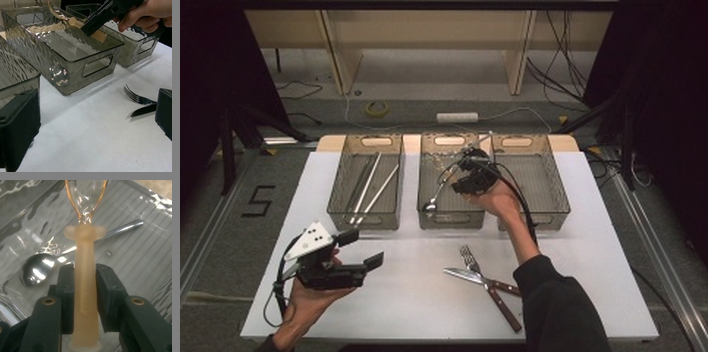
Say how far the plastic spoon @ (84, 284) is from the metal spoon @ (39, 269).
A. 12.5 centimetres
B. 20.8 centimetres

A. 12.5 centimetres

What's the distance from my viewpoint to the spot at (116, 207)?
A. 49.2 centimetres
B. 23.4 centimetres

B. 23.4 centimetres

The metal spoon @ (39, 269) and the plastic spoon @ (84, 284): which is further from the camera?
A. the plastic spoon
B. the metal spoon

B. the metal spoon

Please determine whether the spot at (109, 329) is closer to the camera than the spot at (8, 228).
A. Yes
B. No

A. Yes

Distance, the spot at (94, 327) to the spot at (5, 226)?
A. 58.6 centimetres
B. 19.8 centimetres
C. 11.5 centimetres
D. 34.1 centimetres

C. 11.5 centimetres

